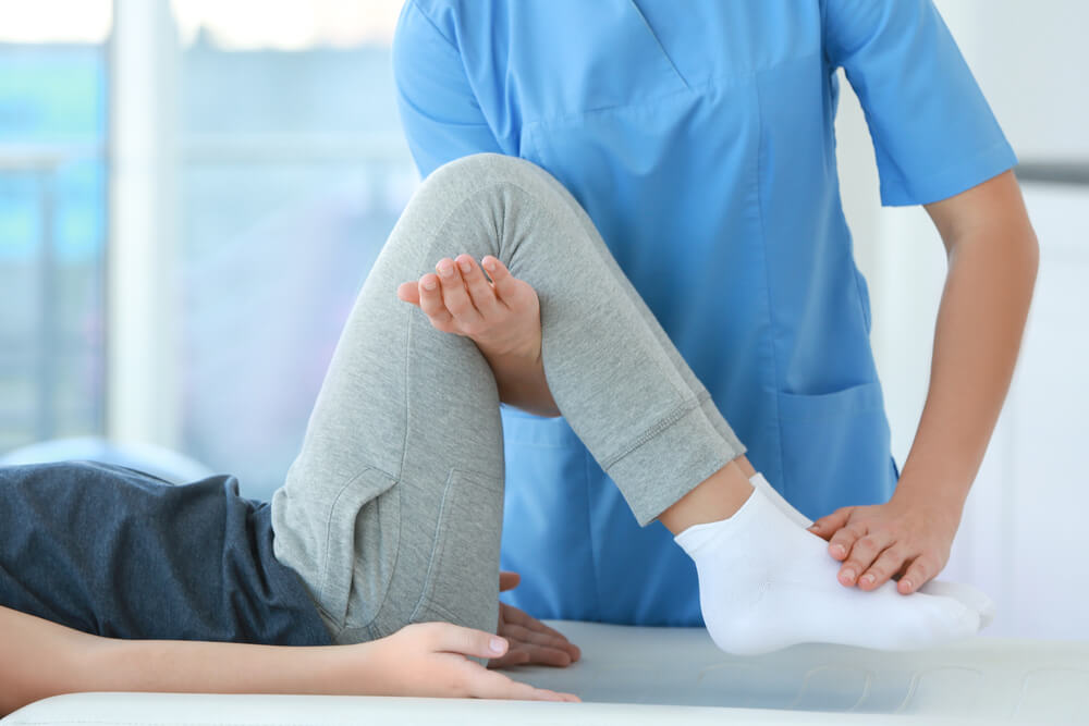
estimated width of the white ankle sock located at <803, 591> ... 9 cm
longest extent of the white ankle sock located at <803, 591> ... 24 cm
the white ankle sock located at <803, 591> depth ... 119 cm
